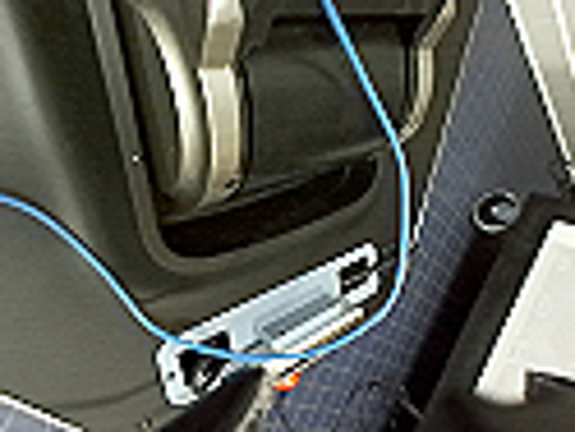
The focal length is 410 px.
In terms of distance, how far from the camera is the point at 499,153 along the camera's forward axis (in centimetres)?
126.5

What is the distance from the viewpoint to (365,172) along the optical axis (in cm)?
35.9

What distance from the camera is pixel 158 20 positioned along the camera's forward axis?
0.614 ft

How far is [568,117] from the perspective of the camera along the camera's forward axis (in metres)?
1.408

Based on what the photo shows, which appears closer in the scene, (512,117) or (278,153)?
(278,153)

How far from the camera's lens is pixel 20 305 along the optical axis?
0.764 feet

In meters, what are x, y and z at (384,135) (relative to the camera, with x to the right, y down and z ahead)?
(0.064, -0.053, 0.272)

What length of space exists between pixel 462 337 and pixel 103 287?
1.026 m

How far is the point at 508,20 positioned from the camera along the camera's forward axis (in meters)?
1.114

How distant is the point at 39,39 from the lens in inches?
8.52

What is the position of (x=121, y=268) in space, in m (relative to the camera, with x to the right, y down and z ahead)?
(-0.100, 0.032, 0.257)

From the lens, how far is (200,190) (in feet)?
0.697

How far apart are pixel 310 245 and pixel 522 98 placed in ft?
4.062

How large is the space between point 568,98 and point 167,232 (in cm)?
150.4

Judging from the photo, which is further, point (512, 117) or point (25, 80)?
point (512, 117)

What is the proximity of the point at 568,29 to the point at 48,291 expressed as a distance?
134.8 cm

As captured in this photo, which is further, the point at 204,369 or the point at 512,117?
the point at 512,117
